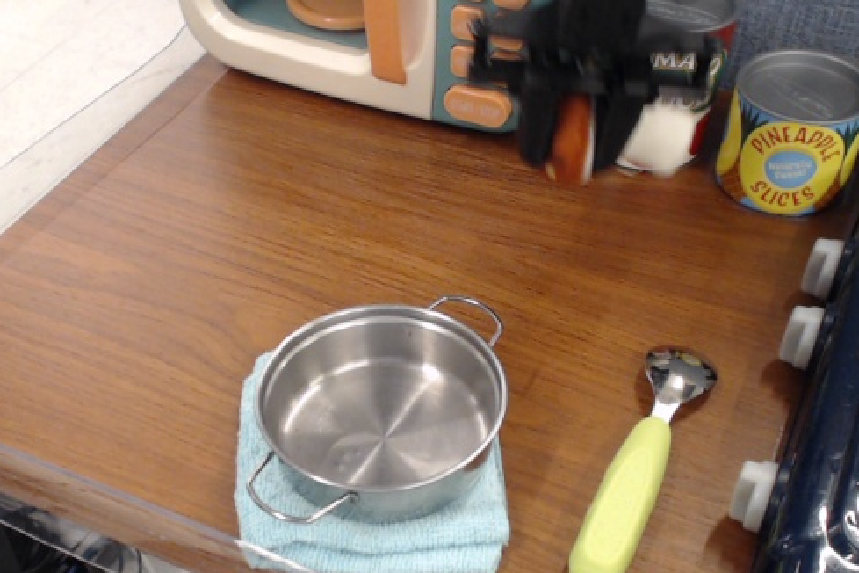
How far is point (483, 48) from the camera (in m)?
0.44
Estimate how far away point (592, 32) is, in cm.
42.2
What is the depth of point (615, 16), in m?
0.41
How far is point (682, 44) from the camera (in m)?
0.43
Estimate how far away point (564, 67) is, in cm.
44.8
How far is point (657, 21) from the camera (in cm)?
44.0
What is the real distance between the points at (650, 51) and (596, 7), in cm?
3.2
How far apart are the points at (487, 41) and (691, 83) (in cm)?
8.7
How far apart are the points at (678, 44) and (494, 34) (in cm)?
7.5
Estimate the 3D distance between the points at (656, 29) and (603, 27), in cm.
3.1
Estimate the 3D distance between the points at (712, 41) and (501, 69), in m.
0.09
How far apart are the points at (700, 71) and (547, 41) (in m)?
0.07
